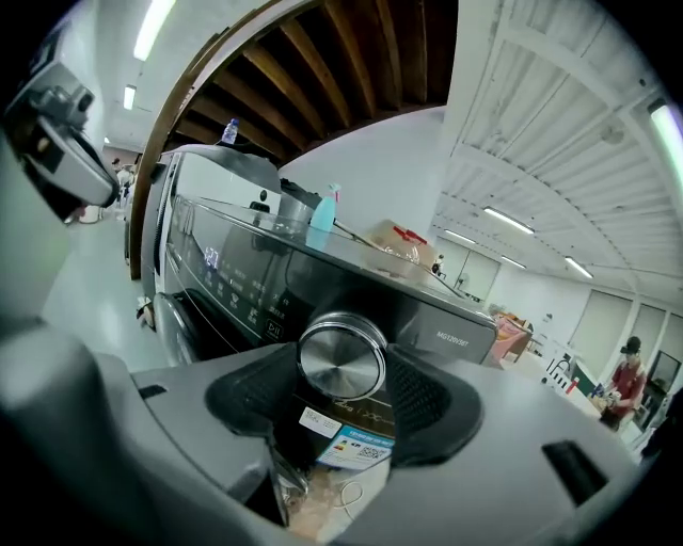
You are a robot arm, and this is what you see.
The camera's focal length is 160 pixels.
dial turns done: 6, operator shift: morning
How much distance separates the camera from the point at x=472, y=153?
=> 153.0 cm
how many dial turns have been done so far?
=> 6 dial turns have been done.
Depth of the point at x=240, y=284 from the viewer?
=> 13.6 cm
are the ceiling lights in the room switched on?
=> yes, the long ceiling lights are glowing bright white.
What depth does the camera see the round metal dial located at x=342, y=357 at?
=> 9.1 cm
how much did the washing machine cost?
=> can't tell from a photo
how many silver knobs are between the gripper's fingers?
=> there's one silver knob between the fingers.
